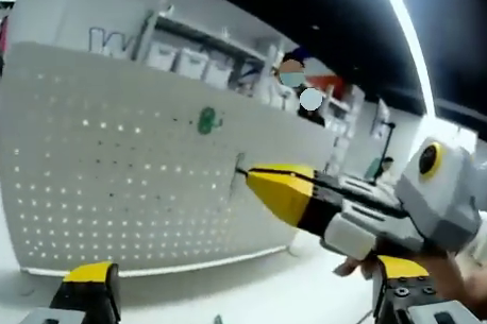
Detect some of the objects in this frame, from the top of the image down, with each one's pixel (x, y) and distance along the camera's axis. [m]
- white storage bin: [161, 55], 1.919 m
- white storage bin: [190, 64], 2.114 m
- white storage bin: [217, 75], 2.382 m
- green plastic hook: [206, 122], 0.350 m

